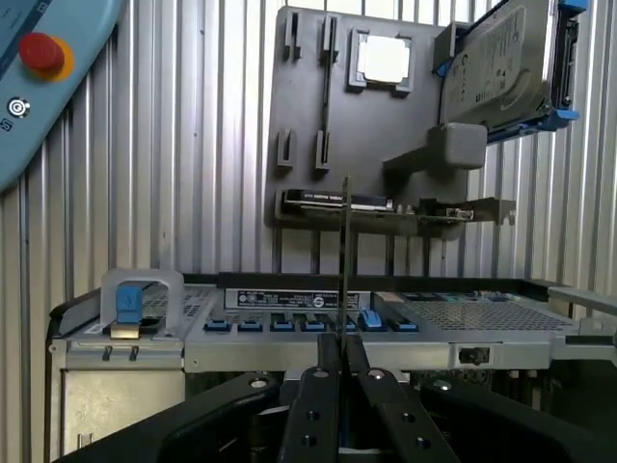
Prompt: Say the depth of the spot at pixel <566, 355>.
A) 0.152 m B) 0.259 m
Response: B)

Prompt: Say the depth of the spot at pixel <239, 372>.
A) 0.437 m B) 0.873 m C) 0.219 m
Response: C)

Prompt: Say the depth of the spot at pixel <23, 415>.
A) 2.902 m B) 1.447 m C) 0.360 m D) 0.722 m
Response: C)

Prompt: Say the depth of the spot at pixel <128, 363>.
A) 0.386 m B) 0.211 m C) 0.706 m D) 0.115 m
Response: B)

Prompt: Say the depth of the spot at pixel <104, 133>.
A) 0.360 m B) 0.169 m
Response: A)

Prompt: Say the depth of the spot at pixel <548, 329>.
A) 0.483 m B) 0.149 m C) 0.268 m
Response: C)

